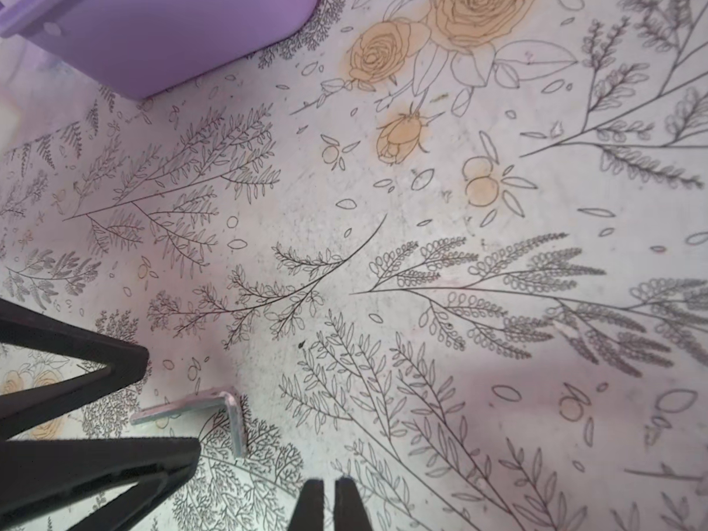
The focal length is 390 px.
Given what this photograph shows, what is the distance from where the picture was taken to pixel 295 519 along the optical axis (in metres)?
0.076

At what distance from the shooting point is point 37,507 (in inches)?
3.43

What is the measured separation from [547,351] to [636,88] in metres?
0.079

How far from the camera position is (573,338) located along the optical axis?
0.117m

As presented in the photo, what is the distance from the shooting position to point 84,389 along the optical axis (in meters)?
0.153

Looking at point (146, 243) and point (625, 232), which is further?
point (146, 243)

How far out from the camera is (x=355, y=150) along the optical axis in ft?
0.532

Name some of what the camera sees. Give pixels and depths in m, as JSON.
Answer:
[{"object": "lilac box", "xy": [169, 17], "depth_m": 0.172}, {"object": "silver hex key", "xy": [193, 403], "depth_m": 0.168}]

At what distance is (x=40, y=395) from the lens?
5.76 inches

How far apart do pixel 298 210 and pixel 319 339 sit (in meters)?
0.053

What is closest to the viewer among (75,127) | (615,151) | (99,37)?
(615,151)

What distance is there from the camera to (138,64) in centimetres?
19.9

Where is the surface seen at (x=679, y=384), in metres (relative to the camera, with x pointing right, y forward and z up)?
(0.083, 0.106, -0.029)

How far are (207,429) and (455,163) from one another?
0.142 metres

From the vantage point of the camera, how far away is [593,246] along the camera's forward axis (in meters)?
0.121

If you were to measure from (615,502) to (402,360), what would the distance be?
0.216 ft

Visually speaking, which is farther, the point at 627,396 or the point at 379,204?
the point at 379,204

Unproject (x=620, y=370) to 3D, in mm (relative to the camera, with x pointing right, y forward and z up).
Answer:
(72, 111, -27)
